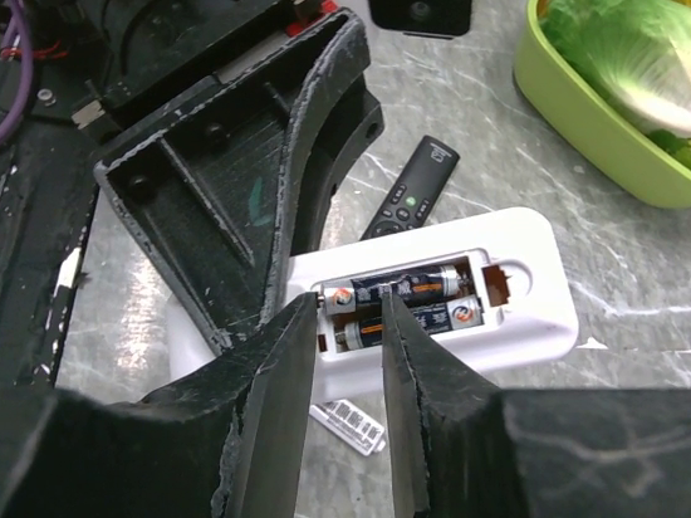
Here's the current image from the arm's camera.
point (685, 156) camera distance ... 16.3 inches
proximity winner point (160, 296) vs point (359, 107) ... point (359, 107)
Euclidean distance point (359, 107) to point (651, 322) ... 15.1 inches
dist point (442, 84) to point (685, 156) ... 9.0 inches
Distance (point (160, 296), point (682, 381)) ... 17.6 inches
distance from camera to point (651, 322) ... 17.4 inches
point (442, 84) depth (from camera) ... 19.2 inches
